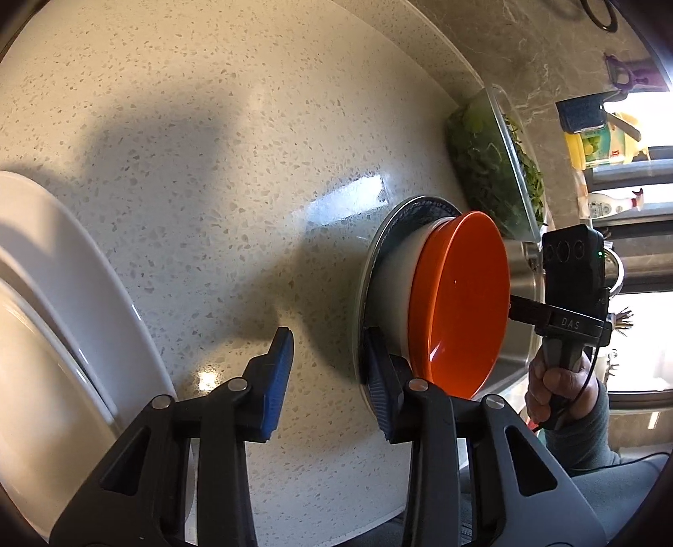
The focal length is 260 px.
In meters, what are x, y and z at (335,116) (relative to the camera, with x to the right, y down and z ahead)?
(0.000, -0.118, 0.172)

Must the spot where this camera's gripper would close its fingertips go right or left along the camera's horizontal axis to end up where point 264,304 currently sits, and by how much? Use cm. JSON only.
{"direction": "left", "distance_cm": 3.7}

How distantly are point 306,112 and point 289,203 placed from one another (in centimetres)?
7.3

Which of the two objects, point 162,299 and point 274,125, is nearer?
point 162,299

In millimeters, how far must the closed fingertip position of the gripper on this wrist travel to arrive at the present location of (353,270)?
58

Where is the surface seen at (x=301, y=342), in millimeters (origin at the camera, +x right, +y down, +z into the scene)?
(-20, 42, 146)

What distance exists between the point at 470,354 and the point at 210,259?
187 millimetres

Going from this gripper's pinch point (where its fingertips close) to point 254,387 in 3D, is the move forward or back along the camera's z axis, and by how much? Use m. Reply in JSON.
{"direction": "back", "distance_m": 0.054}

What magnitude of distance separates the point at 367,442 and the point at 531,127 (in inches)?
25.11

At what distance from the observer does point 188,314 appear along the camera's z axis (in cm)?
10.8

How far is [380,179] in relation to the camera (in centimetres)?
19.6

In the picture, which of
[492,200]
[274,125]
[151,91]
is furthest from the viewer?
[492,200]

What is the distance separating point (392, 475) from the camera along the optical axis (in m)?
0.186

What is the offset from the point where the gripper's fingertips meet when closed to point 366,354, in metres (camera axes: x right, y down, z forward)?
(0.014, 0.001, -0.025)

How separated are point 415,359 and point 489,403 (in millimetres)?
48

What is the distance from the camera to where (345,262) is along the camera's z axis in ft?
0.560

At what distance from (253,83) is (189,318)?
14.9 centimetres

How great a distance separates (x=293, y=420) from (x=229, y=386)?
0.275 ft

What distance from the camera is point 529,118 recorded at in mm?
355

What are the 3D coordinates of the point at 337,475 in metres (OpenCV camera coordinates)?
(0.002, 0.155, 0.151)

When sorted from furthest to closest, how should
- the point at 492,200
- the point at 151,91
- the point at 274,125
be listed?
the point at 492,200 > the point at 274,125 > the point at 151,91

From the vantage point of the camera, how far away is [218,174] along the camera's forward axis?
0.119m

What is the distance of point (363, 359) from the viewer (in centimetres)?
11.0

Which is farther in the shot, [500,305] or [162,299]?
[500,305]

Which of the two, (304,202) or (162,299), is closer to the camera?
(162,299)

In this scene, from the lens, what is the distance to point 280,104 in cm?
14.4

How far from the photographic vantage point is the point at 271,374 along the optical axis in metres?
0.084
